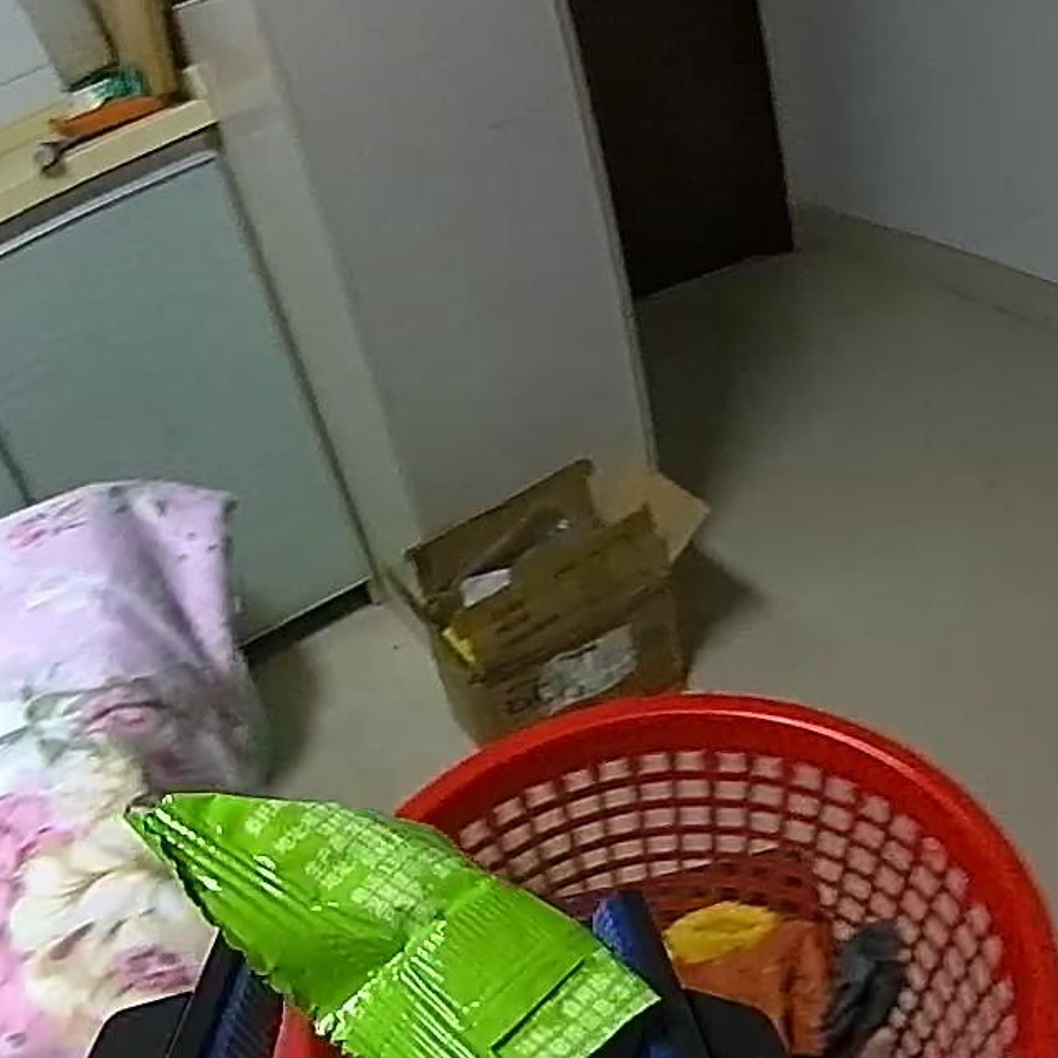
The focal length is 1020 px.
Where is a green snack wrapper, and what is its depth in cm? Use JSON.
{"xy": [461, 990], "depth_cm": 9.2}
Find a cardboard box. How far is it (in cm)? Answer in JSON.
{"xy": [543, 601], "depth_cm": 106.8}
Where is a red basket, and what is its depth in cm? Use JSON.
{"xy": [681, 795], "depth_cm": 32.6}
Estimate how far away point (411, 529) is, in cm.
115.0
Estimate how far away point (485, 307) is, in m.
1.02
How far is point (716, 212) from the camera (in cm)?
207.1
